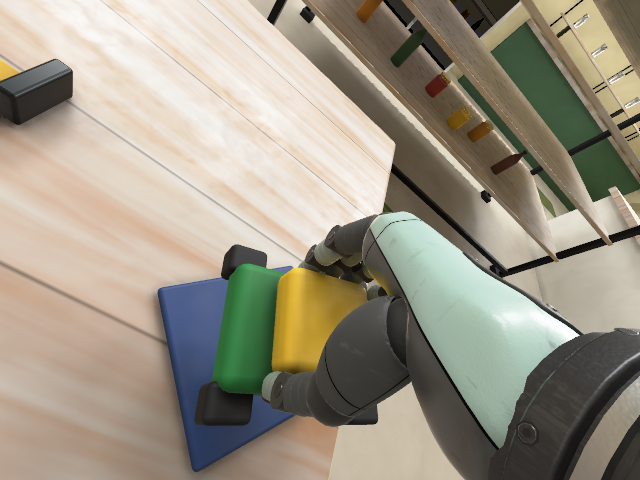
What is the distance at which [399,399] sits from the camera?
4.677 feet

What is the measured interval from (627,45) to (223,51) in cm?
280.9

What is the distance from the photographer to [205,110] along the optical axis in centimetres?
35.7

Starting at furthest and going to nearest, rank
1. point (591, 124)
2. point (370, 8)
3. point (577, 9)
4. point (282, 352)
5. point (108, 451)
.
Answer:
point (591, 124) → point (577, 9) → point (370, 8) → point (108, 451) → point (282, 352)

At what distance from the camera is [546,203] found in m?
5.03

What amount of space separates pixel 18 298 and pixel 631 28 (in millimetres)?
2651

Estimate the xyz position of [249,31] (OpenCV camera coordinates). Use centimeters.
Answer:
(-11.2, -33.2, 47.9)

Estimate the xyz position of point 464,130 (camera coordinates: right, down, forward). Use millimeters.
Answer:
(1060, -803, 2209)

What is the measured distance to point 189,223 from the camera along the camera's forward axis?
0.29 meters

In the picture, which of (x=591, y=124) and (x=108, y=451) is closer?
(x=108, y=451)

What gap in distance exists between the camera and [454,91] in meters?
2.51

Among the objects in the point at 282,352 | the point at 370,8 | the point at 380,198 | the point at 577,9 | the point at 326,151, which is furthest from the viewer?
the point at 577,9

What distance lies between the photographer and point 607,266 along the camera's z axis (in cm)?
279.3

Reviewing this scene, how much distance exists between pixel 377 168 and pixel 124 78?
1.261 ft

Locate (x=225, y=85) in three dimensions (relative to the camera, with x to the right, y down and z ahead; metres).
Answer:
(-0.124, -0.203, 0.395)

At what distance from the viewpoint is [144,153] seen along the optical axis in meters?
0.29

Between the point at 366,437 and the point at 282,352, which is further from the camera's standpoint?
the point at 366,437

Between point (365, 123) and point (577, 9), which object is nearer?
point (365, 123)

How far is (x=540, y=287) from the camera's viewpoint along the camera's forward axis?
3.17 metres

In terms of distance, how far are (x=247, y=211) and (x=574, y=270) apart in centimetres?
375.5

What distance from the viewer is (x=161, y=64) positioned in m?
0.35

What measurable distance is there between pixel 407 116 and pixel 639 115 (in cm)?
179.8

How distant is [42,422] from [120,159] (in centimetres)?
20.5
